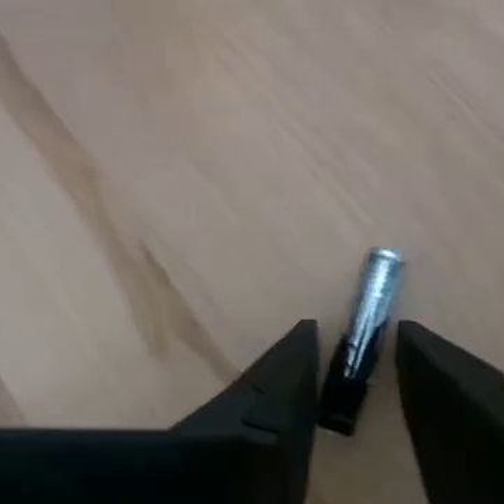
The small battery sits 107 mm from the camera.
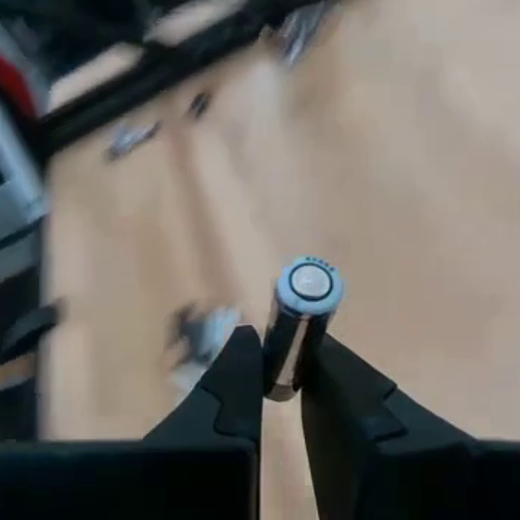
The silver battery at (311, 286) sits 76 mm from the camera.
